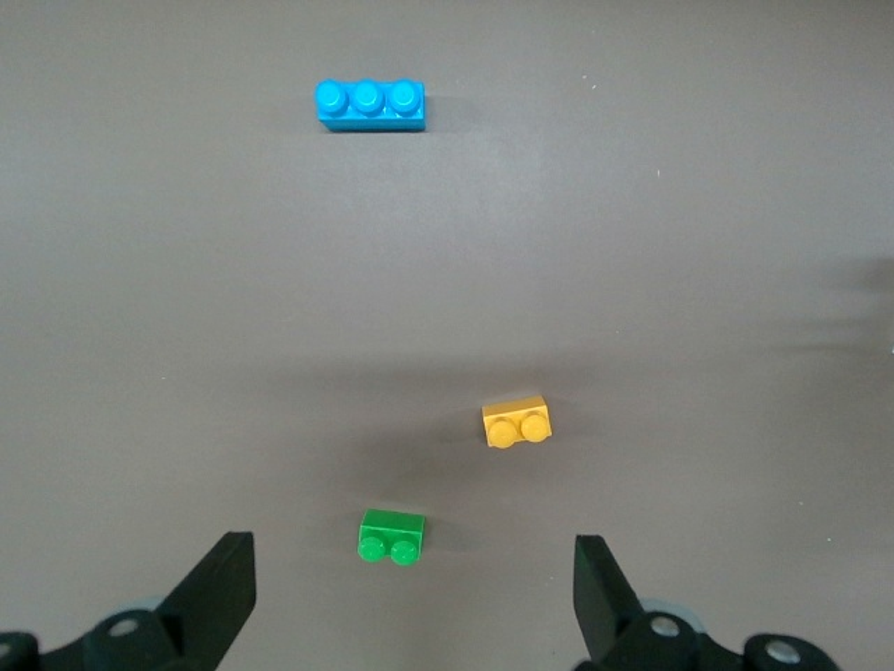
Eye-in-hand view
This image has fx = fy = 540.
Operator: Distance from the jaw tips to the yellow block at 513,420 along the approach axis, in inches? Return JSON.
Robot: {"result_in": 13.6}
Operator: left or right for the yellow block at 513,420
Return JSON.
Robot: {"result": "right"}
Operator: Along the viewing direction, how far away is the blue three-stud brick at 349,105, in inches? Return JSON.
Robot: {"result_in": 18.6}
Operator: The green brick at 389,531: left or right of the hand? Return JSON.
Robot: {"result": "left"}
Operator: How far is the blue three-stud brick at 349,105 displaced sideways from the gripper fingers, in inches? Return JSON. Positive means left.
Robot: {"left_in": 3.1}
